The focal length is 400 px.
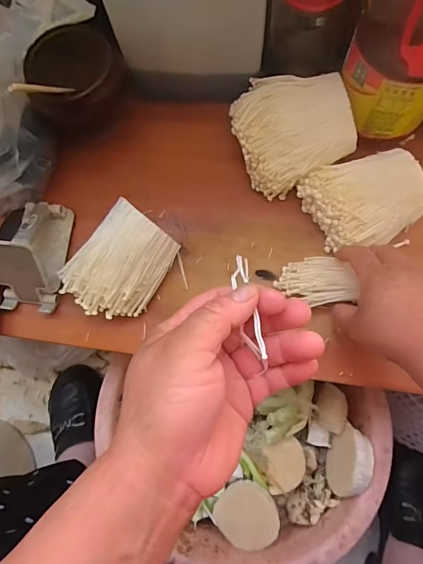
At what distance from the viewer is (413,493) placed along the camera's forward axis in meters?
0.611

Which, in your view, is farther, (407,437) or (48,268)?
(407,437)

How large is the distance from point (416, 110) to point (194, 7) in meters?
0.261

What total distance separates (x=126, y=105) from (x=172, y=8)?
115mm

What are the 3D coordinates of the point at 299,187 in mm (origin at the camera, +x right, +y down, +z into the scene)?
(104, -112, 466)

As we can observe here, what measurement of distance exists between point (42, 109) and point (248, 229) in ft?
0.893

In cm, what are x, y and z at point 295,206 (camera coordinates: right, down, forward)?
(10.3, -9.3, 48.6)

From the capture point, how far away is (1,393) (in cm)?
72.3

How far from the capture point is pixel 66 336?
0.476 metres

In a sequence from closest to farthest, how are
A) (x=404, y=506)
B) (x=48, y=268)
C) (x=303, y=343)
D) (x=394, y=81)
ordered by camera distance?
1. (x=303, y=343)
2. (x=394, y=81)
3. (x=48, y=268)
4. (x=404, y=506)

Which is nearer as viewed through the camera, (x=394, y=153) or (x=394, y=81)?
(x=394, y=81)

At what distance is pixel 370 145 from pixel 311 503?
1.562 ft

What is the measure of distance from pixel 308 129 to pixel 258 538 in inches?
20.35

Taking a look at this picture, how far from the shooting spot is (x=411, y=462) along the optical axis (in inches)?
24.89

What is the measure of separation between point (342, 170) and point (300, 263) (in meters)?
0.113

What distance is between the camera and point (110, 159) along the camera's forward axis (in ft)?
1.647

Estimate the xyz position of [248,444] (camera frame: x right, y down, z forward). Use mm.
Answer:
(57, 251, 609)

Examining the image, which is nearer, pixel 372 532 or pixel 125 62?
pixel 125 62

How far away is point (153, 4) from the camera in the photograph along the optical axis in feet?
1.374

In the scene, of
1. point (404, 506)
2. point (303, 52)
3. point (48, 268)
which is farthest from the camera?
point (404, 506)

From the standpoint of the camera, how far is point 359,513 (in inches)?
19.79

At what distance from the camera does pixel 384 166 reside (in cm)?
43.0

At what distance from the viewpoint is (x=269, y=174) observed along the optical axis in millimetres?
457
